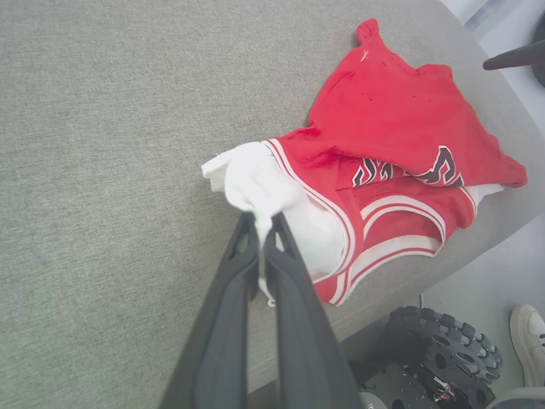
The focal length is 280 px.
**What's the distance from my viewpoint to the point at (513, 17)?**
Approximately 0.838 m

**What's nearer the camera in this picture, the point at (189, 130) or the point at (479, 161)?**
The point at (189, 130)

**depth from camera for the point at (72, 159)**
Approximately 0.195 m

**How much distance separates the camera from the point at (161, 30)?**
Approximately 0.262 m

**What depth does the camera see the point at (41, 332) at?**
Approximately 0.164 m

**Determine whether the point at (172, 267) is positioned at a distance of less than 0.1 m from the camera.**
No

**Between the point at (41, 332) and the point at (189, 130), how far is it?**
Approximately 0.171 m

